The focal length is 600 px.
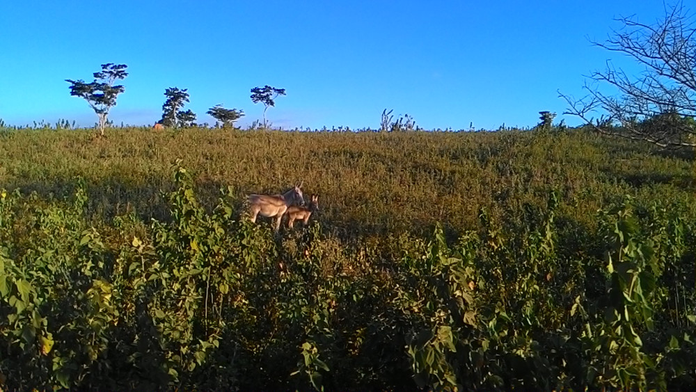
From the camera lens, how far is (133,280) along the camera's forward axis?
519 cm

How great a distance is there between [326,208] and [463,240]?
8.12 metres

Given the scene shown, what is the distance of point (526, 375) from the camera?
4.07m

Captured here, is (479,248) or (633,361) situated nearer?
(633,361)

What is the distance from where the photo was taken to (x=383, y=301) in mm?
5496

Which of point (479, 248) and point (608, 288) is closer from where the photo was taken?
point (608, 288)

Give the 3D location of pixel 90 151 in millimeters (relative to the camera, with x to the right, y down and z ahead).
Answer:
(-9756, -1690, 22625)

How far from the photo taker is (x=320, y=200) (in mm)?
15172

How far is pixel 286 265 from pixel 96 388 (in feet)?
10.7

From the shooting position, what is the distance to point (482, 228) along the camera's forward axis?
11.1 m

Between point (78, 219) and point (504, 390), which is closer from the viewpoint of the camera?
point (504, 390)

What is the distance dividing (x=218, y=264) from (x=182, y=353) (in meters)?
1.25

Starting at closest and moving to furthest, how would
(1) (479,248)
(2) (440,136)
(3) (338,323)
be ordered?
(3) (338,323)
(1) (479,248)
(2) (440,136)

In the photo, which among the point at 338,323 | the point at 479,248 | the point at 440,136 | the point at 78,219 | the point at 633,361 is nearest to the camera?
the point at 633,361

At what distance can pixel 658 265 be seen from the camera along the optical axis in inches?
246

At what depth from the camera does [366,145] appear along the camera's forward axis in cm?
2325

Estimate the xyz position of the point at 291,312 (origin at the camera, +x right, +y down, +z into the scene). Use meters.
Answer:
(-0.47, 0.97, 4.98)

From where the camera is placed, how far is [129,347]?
15.5ft

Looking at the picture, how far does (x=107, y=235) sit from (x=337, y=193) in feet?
22.1

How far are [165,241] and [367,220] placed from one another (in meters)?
7.30

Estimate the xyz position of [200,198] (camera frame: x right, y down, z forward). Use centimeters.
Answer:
(-366, 5, 1474)

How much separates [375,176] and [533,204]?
5.54 metres

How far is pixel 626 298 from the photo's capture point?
12.0 ft
